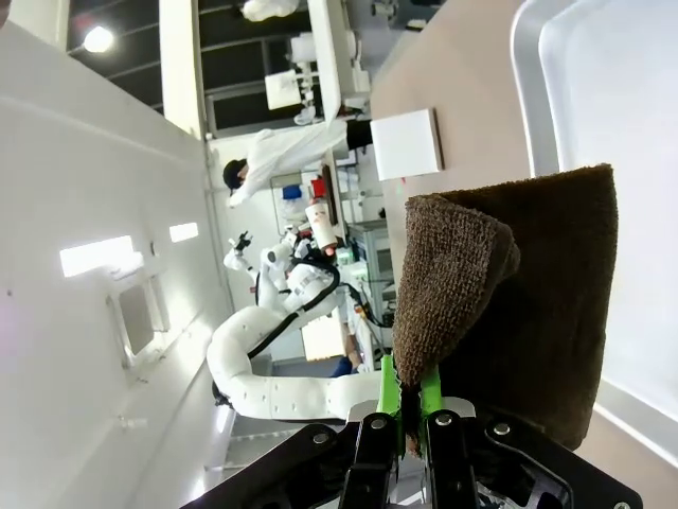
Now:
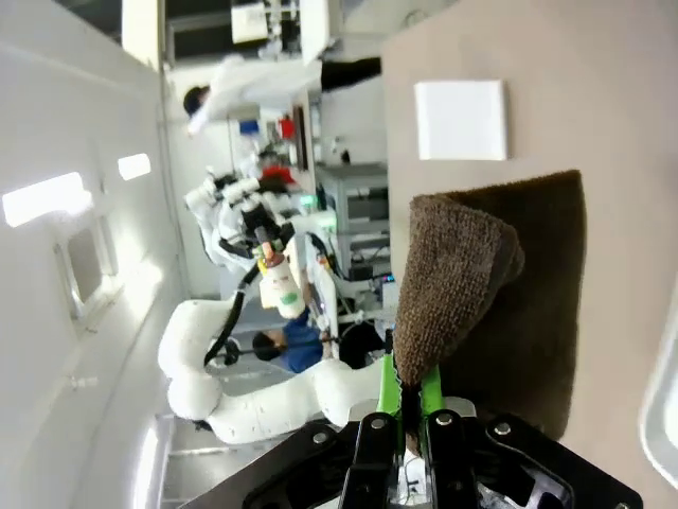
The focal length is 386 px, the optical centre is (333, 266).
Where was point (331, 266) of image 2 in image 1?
[366, 314]
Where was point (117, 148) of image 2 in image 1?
[166, 215]
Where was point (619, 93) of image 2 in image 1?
[490, 90]
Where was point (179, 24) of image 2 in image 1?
[217, 94]
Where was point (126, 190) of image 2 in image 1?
[176, 253]
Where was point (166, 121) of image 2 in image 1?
[213, 188]
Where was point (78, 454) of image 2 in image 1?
[124, 491]
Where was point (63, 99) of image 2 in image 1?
[111, 166]
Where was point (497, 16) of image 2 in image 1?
[423, 58]
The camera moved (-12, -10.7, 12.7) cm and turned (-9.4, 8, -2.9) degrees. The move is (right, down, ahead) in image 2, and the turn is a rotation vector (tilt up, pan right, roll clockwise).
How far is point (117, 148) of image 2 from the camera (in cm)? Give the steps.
In image 1: (166, 215)
Lens distortion: too large to triangulate
Depth ≈ 334.7 cm
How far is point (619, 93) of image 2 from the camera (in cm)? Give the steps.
In image 1: (490, 90)
Lens distortion: too large to triangulate
Depth ≈ 26.2 cm
